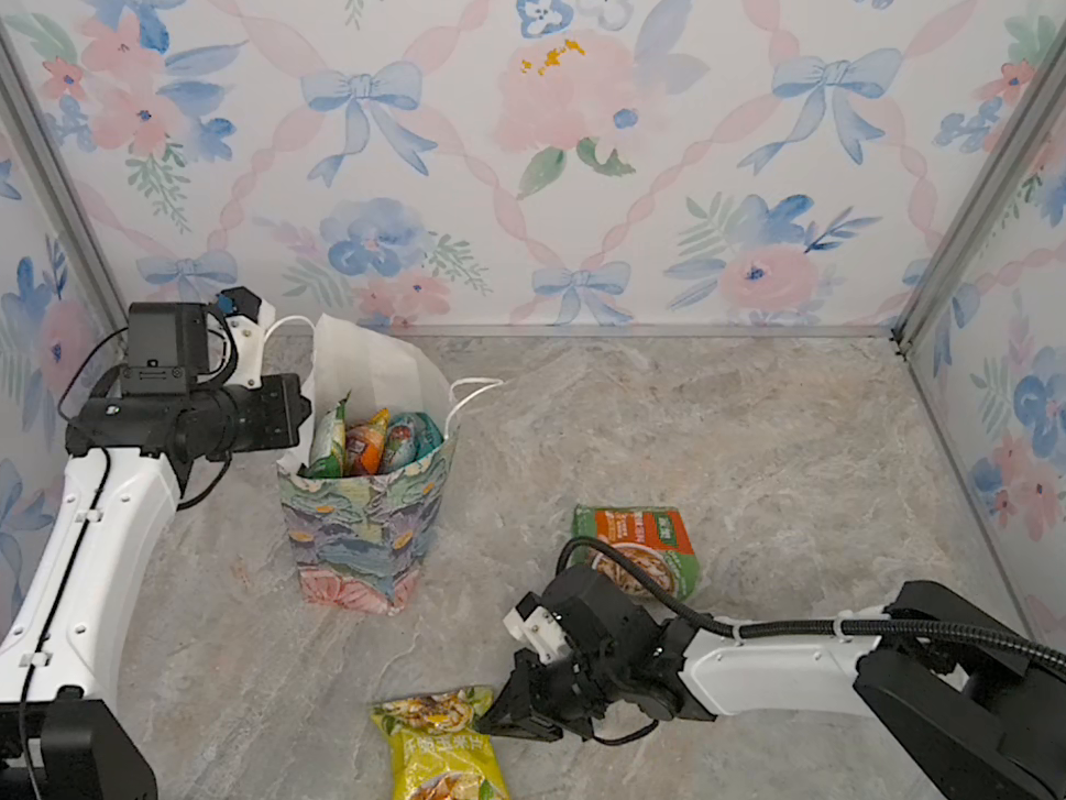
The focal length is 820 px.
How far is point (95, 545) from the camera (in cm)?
49.3
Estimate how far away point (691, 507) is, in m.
1.043
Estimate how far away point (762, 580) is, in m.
0.977
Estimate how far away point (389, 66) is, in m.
0.964
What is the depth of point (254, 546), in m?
1.005
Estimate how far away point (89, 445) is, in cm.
55.1
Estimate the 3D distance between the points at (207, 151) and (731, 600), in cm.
84.5
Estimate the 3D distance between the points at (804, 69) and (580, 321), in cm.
45.7
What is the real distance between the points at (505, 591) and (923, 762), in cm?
52.6
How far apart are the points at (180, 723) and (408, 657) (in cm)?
24.8
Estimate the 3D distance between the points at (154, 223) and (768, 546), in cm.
90.9
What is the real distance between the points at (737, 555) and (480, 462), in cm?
34.0
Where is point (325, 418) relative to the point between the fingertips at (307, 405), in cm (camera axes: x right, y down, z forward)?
0.8, 1.3, 5.6
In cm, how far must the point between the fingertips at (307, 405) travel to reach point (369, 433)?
9.6
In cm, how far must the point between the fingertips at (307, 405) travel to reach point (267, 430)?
10.5
